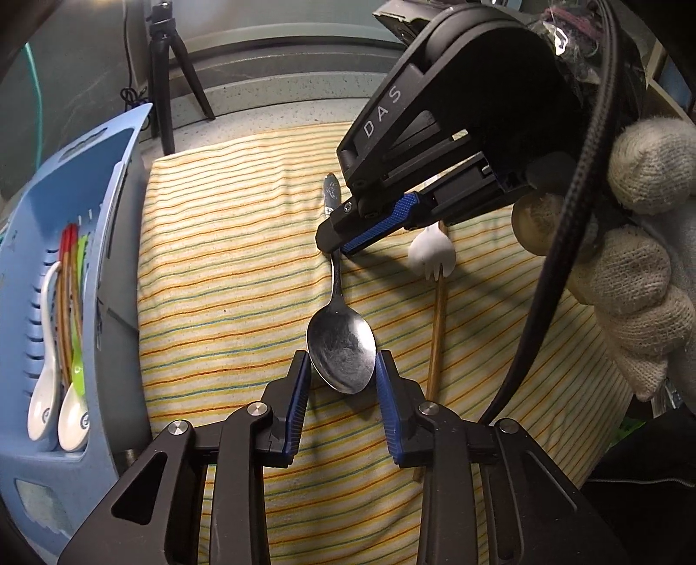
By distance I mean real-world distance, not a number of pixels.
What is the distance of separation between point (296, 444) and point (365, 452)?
0.179 feet

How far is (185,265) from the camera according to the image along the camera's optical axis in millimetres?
148

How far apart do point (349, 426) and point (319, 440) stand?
0.054 ft

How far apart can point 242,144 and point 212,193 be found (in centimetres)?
6.7

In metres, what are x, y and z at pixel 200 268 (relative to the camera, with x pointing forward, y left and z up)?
(0.149, 0.089, 0.012)

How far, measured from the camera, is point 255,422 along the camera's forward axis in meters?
0.071

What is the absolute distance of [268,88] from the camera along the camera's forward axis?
1.004 feet

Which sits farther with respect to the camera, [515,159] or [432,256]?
[432,256]

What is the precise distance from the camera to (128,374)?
0.104 metres

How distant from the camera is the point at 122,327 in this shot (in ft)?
0.370

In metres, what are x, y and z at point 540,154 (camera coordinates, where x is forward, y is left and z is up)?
(0.066, -0.068, 0.047)

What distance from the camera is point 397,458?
0.213 feet

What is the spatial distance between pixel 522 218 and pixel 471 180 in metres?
0.051

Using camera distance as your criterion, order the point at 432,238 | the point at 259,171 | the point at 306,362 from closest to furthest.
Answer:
the point at 306,362 → the point at 432,238 → the point at 259,171

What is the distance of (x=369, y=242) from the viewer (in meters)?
0.150

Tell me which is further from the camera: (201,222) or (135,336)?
(201,222)

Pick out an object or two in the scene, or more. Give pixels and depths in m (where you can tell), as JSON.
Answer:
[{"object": "white fork-tipped spoon", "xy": [431, 252], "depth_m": 0.165}, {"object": "wooden chopstick", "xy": [436, 335], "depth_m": 0.143}, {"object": "striped cloth", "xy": [226, 261], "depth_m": 0.154}, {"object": "blue basket", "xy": [109, 226]}, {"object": "metal spoon", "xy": [340, 348], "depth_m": 0.128}]

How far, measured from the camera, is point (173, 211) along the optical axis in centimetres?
16.6
